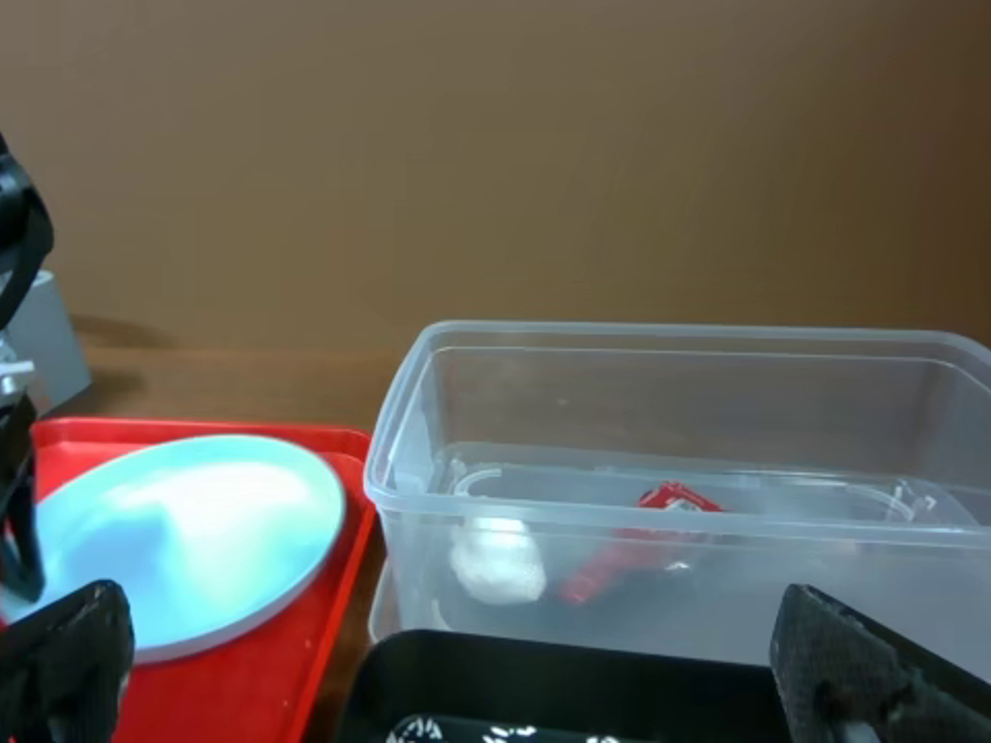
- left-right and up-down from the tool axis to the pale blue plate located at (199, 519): 15.5 centimetres left, then 17.9 centimetres down
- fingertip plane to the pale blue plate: 25.7 centimetres
